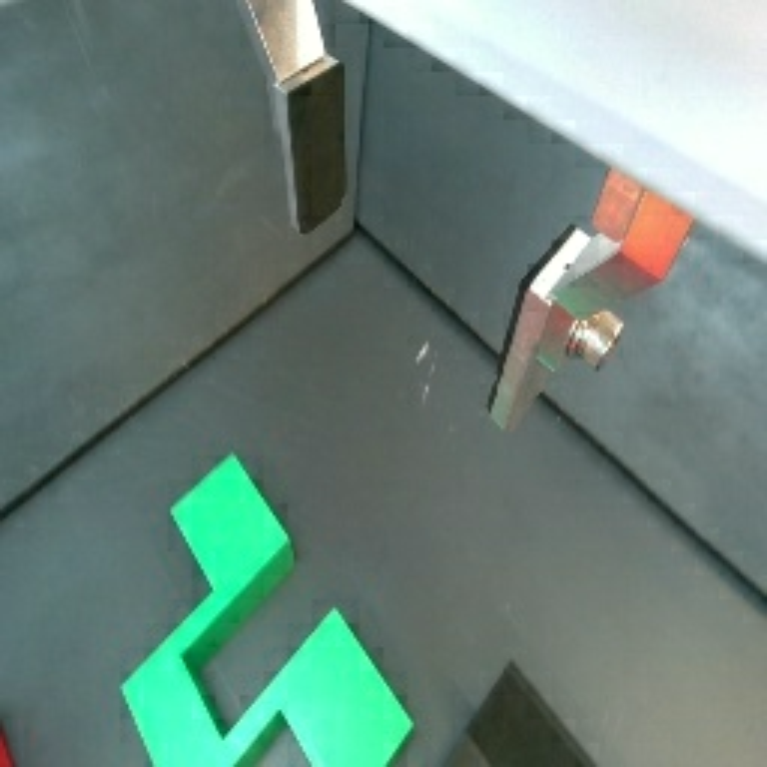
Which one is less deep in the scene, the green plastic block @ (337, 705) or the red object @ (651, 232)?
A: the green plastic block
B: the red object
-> B
